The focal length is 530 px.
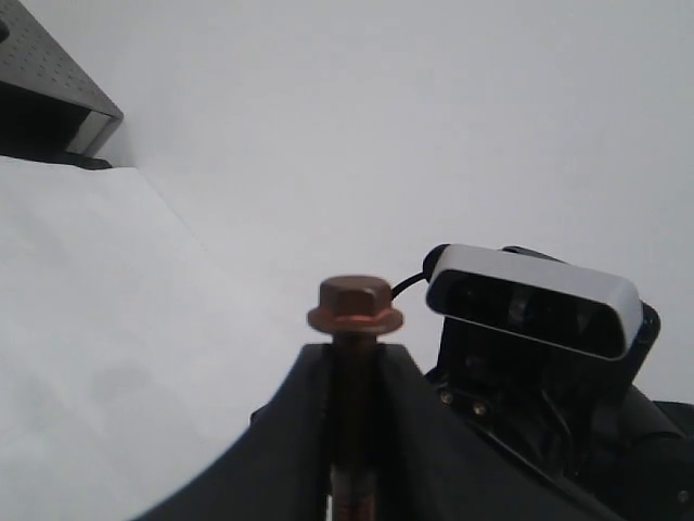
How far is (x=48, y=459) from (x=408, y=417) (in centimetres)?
35.1

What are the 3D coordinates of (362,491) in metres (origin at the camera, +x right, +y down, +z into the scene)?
(0.003, 0.051, 0.108)

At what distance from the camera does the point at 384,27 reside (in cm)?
68.5

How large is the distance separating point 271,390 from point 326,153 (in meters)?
0.310

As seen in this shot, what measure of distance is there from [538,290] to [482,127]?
1.693 ft

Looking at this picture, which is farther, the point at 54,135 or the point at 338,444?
the point at 54,135

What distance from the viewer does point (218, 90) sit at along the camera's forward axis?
0.759m

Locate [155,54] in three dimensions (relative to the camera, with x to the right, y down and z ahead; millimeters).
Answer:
(-280, -266, 787)

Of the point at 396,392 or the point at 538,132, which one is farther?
the point at 538,132

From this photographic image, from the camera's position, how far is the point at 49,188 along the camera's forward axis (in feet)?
1.956

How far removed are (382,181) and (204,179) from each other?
263 millimetres

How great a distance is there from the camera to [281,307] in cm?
74.4

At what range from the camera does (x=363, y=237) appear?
0.706 m

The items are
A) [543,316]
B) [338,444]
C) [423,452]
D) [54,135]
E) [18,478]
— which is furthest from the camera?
[54,135]

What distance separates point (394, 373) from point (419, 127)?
609 millimetres

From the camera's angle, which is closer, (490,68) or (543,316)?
(543,316)

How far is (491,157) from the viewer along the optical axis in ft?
2.155

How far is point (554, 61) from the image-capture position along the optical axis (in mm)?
631

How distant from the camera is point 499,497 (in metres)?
0.063

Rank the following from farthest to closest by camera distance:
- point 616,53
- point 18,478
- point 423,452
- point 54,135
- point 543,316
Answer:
1. point 54,135
2. point 616,53
3. point 18,478
4. point 543,316
5. point 423,452

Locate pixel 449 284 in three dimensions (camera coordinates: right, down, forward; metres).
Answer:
(0.037, 0.017, 0.194)

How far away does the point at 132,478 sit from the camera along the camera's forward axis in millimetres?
384

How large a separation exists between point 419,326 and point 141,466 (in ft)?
1.260
